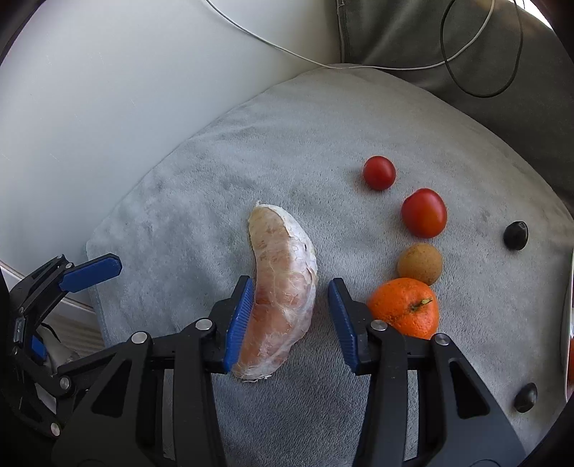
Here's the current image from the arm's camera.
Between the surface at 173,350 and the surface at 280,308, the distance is 0.055 m.
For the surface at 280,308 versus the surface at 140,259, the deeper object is the surface at 140,259.
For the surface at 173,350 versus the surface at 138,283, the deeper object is the surface at 138,283.
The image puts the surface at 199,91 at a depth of 0.207 m.
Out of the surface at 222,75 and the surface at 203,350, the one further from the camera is the surface at 222,75.
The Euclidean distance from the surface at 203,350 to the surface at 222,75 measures 0.272 m.
